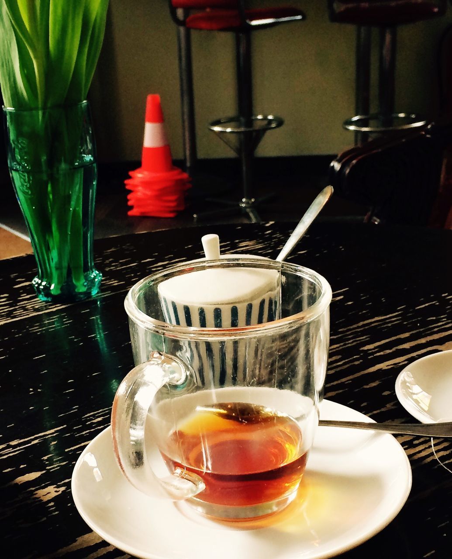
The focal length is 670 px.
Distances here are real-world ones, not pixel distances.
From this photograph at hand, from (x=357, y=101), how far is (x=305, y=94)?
28 centimetres

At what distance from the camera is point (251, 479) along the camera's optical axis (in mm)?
334

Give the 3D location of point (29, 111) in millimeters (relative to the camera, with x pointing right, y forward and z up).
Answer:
(-186, 637, 159)

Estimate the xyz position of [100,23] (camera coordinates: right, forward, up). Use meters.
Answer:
(-0.12, 0.65, 0.25)

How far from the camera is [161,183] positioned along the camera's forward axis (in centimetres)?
262

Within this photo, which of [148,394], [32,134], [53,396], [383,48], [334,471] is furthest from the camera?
[383,48]

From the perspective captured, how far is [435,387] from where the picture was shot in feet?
1.56

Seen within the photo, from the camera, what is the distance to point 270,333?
1.09 ft

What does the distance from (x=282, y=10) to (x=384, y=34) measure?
44 centimetres

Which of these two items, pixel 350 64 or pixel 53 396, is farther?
pixel 350 64

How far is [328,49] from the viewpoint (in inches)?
121

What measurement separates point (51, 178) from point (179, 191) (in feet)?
6.53

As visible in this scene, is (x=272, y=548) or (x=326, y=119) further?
(x=326, y=119)

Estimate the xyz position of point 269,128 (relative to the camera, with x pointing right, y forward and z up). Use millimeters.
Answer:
(155, 2418, 542)

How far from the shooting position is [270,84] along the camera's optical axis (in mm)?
3150

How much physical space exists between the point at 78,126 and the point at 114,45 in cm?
268

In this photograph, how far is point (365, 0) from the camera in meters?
2.34

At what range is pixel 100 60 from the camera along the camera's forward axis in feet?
10.4

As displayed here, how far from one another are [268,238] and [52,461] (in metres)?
0.47

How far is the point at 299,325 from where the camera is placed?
1.13 ft

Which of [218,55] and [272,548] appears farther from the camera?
[218,55]

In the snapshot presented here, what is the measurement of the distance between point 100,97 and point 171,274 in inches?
117

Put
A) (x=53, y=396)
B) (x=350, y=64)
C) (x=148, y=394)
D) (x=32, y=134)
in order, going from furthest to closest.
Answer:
(x=350, y=64) > (x=32, y=134) > (x=53, y=396) > (x=148, y=394)
